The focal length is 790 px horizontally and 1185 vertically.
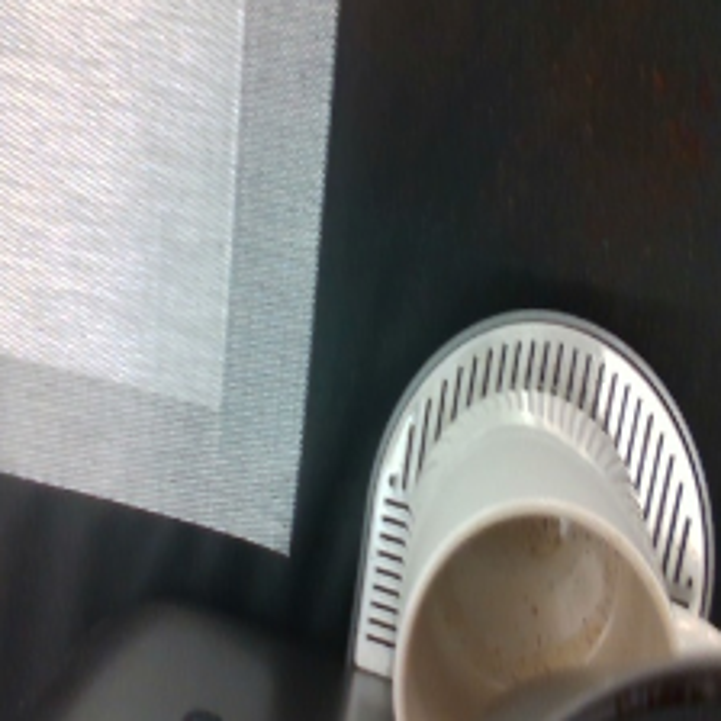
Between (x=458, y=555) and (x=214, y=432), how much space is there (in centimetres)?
12.6

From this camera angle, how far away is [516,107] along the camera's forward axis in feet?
1.13

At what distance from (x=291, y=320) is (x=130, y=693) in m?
0.13

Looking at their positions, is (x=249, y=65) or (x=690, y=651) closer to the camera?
(x=690, y=651)

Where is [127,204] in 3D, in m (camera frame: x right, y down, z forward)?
(-0.115, -0.049, 0.374)

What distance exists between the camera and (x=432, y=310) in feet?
1.19

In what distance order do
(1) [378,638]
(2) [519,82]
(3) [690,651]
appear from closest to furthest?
(3) [690,651] < (2) [519,82] < (1) [378,638]

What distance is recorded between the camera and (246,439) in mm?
383

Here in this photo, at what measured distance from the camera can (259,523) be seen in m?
0.39

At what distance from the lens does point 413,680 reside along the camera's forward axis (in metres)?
0.28

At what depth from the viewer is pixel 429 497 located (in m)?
0.31

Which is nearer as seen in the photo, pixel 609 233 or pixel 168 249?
pixel 609 233

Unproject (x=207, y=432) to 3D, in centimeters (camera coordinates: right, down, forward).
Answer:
(-8.0, 2.3, 38.6)

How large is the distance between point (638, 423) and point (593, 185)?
0.07 metres

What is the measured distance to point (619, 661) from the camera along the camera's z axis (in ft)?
1.05

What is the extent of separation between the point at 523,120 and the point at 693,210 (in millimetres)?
77

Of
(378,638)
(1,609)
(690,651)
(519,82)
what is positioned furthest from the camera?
(1,609)

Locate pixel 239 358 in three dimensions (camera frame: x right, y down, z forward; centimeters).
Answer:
(-6.3, -0.1, 37.8)

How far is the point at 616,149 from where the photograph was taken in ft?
1.12

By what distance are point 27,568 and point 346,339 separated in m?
0.19

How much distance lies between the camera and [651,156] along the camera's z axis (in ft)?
1.12

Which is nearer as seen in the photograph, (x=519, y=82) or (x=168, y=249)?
(x=519, y=82)

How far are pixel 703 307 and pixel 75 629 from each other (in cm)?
32.1
